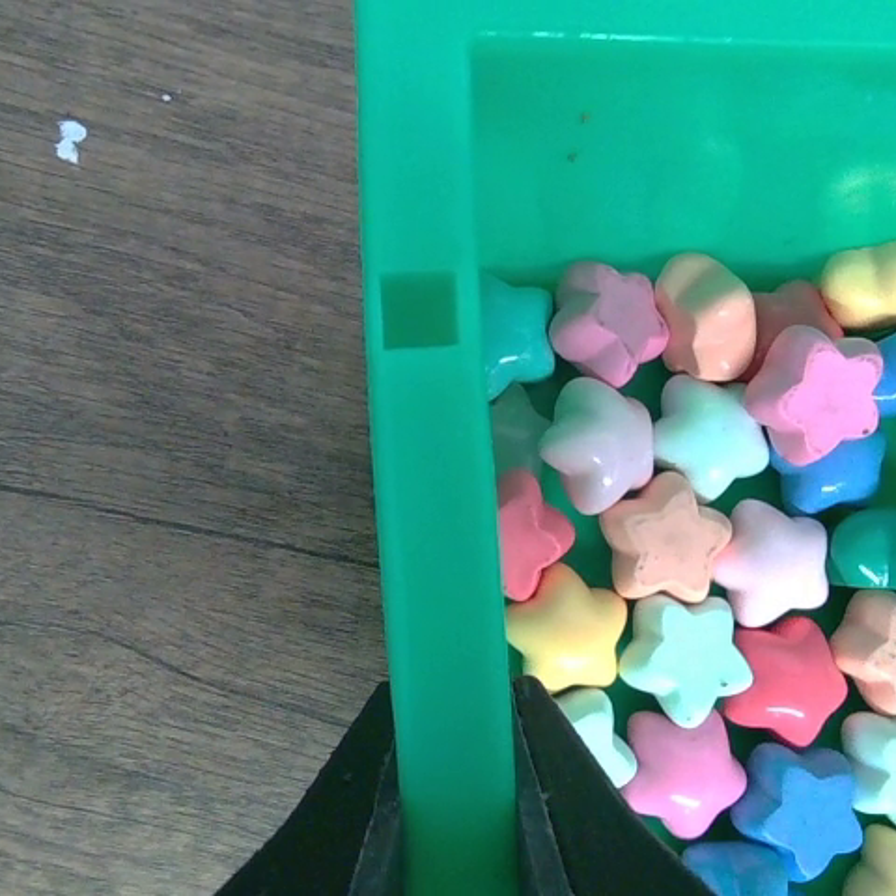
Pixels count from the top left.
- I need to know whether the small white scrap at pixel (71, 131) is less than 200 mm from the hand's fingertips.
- Yep.
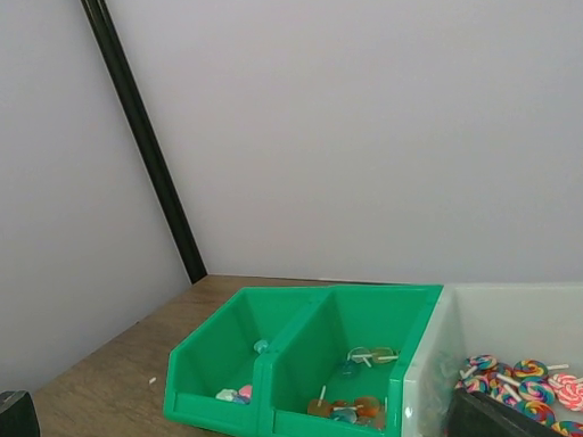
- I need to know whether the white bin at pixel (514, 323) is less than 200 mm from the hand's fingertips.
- Nope.
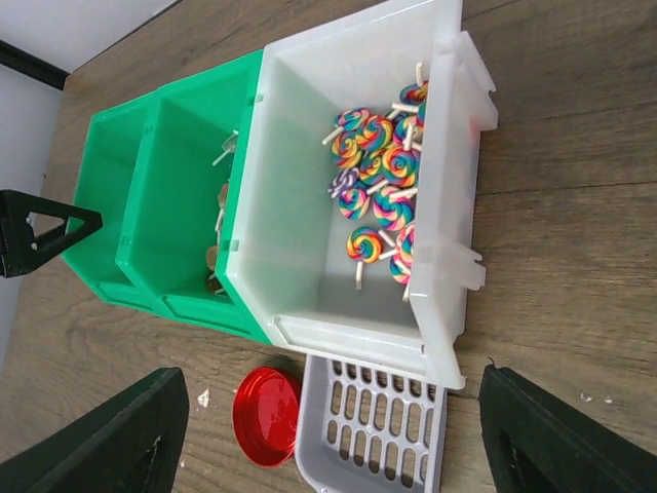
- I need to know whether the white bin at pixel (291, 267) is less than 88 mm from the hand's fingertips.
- Nope.
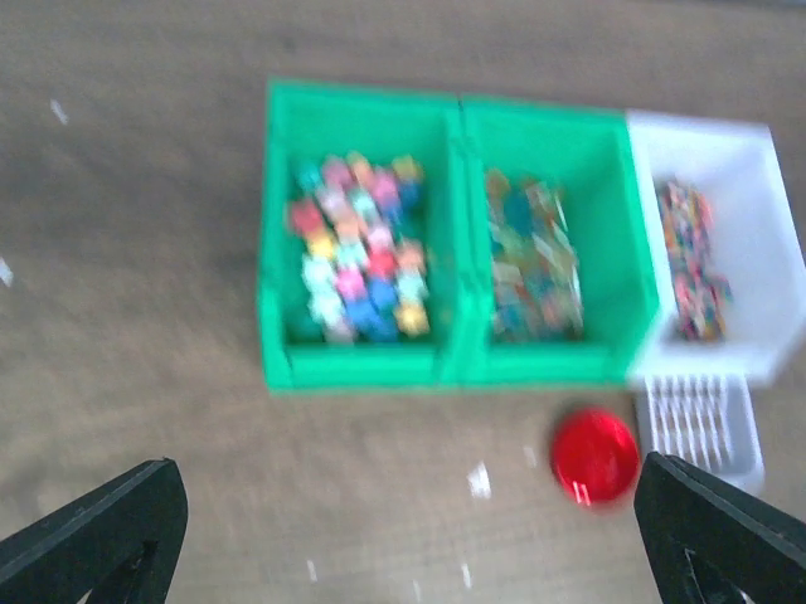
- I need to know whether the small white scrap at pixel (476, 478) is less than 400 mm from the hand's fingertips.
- Yep.
